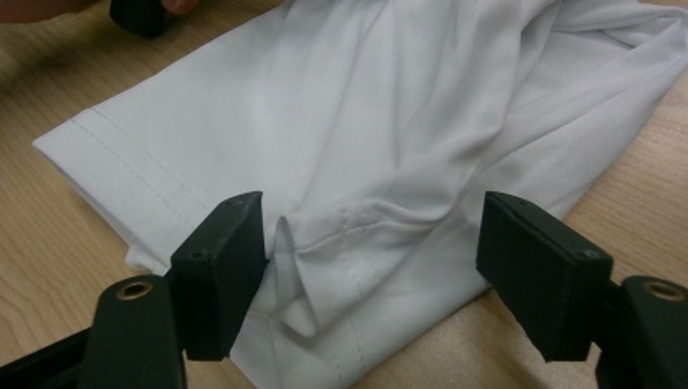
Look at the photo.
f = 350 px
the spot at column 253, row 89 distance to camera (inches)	5.5
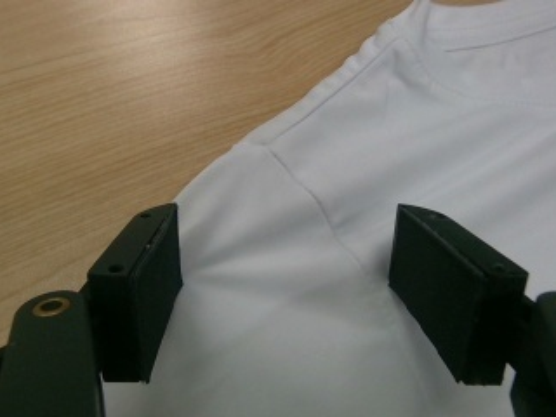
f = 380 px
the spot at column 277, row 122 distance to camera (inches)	5.3
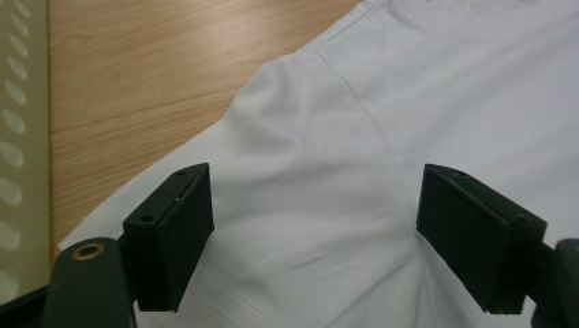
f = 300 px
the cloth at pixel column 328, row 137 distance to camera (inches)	5.1
